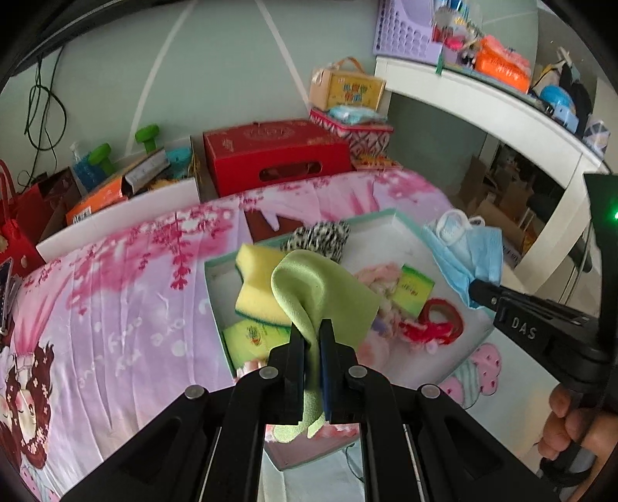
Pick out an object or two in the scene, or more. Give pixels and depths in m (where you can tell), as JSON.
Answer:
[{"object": "light green cloth", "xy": [321, 290], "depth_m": 0.116}, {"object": "black-and-white scrunchie", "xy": [319, 238], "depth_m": 0.260}, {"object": "yellow sponge", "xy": [255, 286], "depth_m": 0.176}, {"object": "pink floral bedspread", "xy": [116, 294], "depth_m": 0.241}, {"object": "shallow mint-rimmed tray", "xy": [402, 216], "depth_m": 0.341}, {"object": "red hair tie", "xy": [440, 321]}]

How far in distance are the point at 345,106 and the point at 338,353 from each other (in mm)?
684

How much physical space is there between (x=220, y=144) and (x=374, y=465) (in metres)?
0.58

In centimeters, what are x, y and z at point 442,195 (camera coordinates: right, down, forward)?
(29.3, -15.4, 44.4)

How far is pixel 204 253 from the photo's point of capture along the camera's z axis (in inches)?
11.80

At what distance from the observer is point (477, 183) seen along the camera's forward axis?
120.0 centimetres

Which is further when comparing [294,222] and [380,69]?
[380,69]

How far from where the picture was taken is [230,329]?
208mm

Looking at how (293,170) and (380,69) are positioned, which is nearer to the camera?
(293,170)

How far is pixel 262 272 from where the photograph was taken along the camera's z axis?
19.6cm

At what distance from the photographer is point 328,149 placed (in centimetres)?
50.8

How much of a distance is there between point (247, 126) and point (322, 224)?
1.615ft

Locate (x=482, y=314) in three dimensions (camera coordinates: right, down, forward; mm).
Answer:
(224, 62, 241)

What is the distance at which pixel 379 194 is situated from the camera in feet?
1.37

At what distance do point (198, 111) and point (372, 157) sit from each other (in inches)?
20.33

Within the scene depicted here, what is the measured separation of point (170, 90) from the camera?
420 millimetres

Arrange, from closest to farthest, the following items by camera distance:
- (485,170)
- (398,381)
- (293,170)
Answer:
(398,381) < (293,170) < (485,170)

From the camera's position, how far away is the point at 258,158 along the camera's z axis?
1.473 ft
